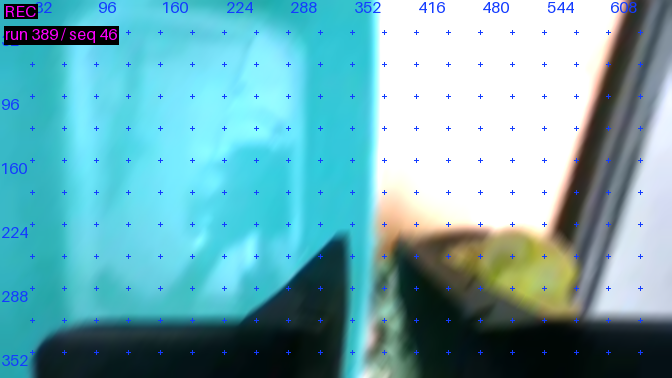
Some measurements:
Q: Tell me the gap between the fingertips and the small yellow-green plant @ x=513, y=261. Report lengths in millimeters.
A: The fingertips are 75 mm from the small yellow-green plant @ x=513, y=261.
